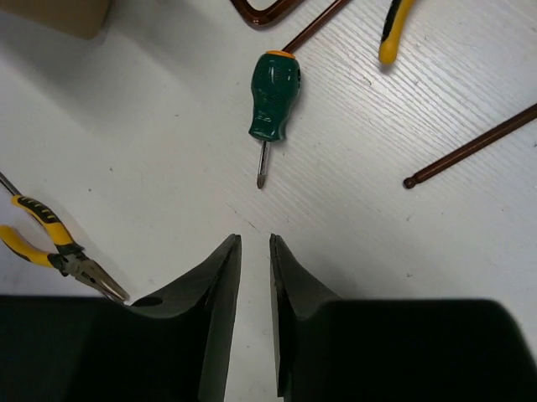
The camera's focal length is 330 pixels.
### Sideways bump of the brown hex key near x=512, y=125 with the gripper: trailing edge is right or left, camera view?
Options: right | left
left

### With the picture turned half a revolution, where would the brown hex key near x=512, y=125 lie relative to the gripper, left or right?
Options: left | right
left

